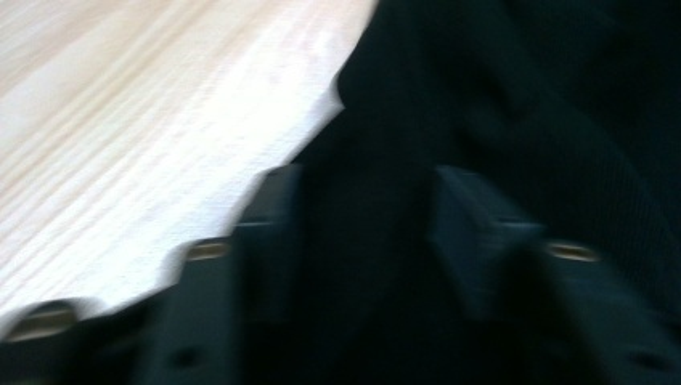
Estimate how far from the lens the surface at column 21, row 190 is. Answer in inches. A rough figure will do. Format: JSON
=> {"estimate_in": 5}
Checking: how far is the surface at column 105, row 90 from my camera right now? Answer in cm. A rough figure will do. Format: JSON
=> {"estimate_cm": 13}
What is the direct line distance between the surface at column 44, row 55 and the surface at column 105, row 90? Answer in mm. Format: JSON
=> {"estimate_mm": 31}
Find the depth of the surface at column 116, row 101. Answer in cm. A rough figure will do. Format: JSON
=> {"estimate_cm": 13}
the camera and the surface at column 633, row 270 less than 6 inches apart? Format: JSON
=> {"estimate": true}
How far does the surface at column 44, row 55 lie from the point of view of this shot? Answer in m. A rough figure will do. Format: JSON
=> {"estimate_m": 0.14}
